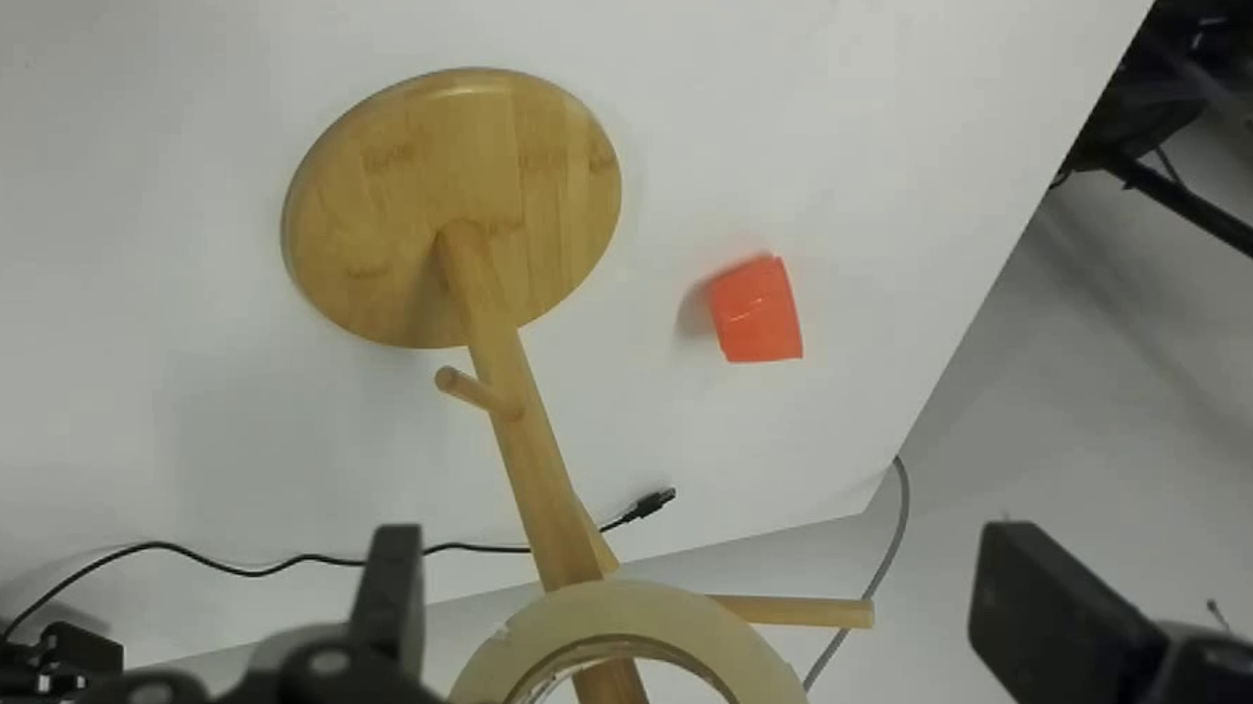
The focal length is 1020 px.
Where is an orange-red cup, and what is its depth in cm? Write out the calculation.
Position in the image: (756, 308)
Edges: (741, 263), (761, 362)
Apparent span = √((761 - 741)² + (362 - 263)²) = 101 px
True span ≈ 5.7 cm
Distance = focal length · true span / apparent span = 1020 · 5.7 / 101 = 57.6 cm
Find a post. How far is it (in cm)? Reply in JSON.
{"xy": [535, 457], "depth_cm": 40.0}
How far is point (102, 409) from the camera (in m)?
0.542
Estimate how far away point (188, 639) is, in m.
0.762
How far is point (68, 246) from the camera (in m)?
0.455
